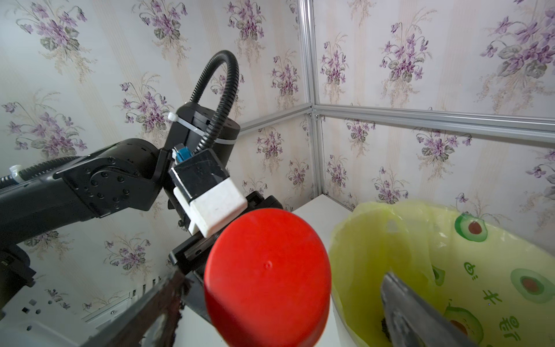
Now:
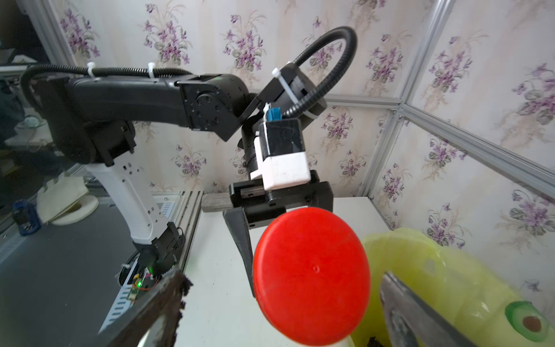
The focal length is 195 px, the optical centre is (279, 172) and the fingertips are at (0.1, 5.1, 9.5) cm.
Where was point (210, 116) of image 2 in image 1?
[116, 192]
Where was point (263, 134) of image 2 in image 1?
[176, 179]
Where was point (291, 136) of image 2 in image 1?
[209, 168]
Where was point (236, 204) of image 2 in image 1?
[186, 271]
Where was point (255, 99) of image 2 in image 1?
[162, 152]
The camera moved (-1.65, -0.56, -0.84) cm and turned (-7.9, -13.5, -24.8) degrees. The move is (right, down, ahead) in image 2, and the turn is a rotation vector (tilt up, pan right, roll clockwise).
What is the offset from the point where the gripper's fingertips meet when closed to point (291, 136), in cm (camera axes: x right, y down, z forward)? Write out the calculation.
Match in image 1: (209, 168)
Lens distortion: small
With the camera's turn undone = (209, 168) rotated by (7.9, 13.5, 24.8) degrees = (269, 124)
Parallax in x = 269 - 291 = -22 px
Pixels from centre = 269 - 279 = -10 px
Depth = (focal length × move right - pixels from centre × move ahead) / parallax = (195 × (-1.65) - (-10) × (-0.84)) / (-22) = (-321.75 - 8.4) / (-22) = -330.15 / (-22) = 15.0 cm
Right of the camera ≈ 1.0 cm
Down from the camera ≈ -2.6 cm
From the fingertips = (right, down, depth) - fingertips = (1.0, -2.6, 15.0) - (0.1, 5.1, 9.5) = (0.9, -7.7, 5.5) cm
If I closed now, would that point be between the fingertips? no
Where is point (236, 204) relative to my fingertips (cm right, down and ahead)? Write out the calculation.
Match in image 1: (186, 271)
Lens distortion: small, but non-square pixels can throw off triangulation
Estimated depth ≈ 21.9 cm
Right of the camera ≈ -4.8 cm
Down from the camera ≈ 3.3 cm
From the fingertips = (right, down, depth) - fingertips = (-4.8, 3.3, 21.9) - (0.1, 5.1, 9.5) = (-4.9, -1.8, 12.4) cm
If I closed now, would that point be between the fingertips? no
